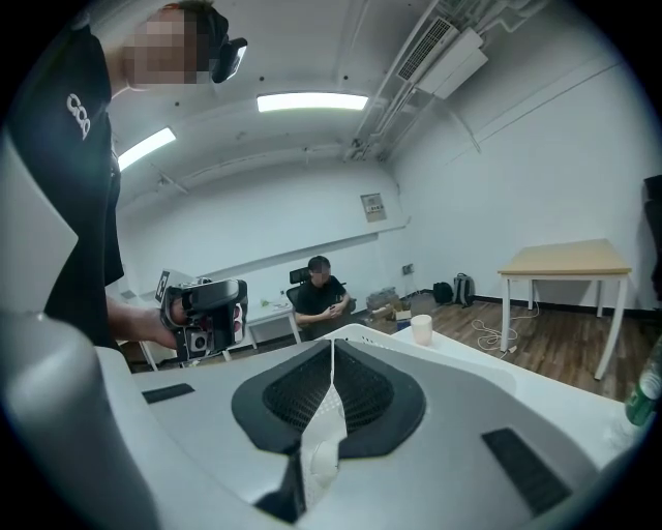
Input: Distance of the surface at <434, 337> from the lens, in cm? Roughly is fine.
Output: approximately 50 centimetres
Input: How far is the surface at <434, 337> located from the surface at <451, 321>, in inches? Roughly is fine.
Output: approximately 69 inches
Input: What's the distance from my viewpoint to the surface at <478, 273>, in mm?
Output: approximately 1814 millimetres
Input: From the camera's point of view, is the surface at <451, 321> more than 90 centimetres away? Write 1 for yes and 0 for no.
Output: 1
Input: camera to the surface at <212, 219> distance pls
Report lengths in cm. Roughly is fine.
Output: approximately 228 centimetres
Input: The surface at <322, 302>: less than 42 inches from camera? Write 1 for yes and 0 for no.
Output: 0
